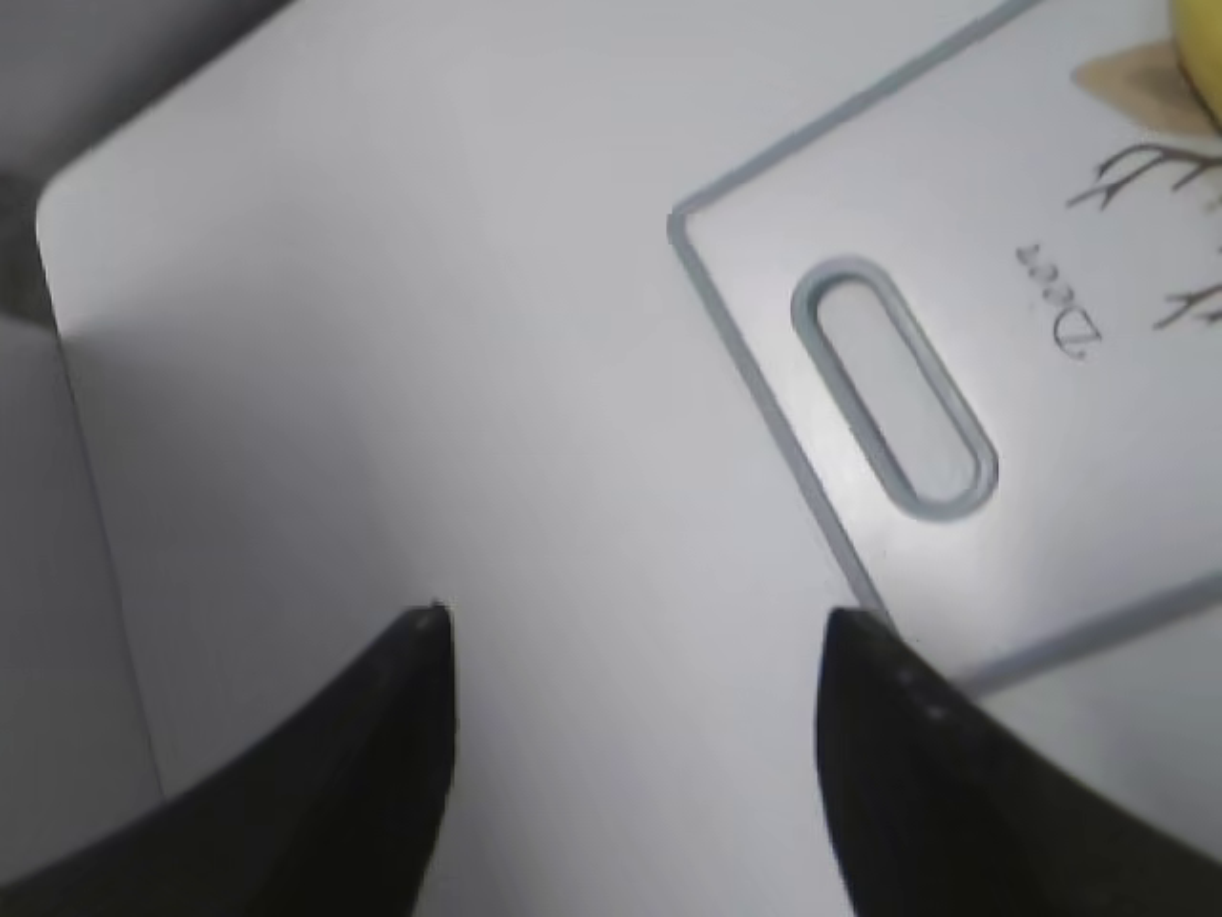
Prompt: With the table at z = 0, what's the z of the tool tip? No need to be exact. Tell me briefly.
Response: The tips are 0.24 metres up.

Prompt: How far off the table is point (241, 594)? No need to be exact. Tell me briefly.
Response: Its height is 0.00 metres.

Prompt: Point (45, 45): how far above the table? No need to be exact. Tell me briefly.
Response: It's 0.05 metres up.

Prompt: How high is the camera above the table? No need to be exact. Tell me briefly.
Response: It's 0.35 metres up.

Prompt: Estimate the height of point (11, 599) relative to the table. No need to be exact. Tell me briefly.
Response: Its height is 0.06 metres.

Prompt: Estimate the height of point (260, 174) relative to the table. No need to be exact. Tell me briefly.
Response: It's 0.00 metres up.

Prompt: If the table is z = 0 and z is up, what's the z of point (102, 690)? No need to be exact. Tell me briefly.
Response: Its height is 0.02 metres.

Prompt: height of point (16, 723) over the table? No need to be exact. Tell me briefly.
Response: It's 0.07 metres up.

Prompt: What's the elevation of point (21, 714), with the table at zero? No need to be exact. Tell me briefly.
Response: Its height is 0.06 metres.

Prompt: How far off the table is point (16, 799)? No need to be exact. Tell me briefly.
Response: Its height is 0.07 metres.

